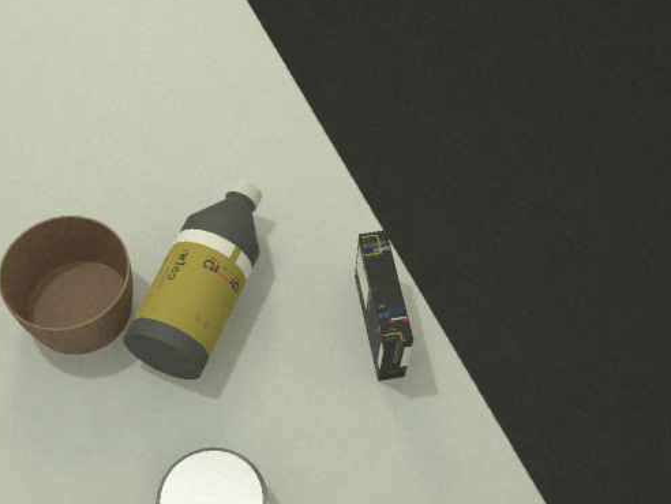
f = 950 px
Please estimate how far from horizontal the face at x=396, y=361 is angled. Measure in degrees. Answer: 90
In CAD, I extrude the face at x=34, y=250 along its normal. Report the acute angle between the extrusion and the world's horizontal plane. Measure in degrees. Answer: 7
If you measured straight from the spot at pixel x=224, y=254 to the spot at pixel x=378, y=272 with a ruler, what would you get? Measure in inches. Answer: 5
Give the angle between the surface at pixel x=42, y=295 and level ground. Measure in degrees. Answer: 0
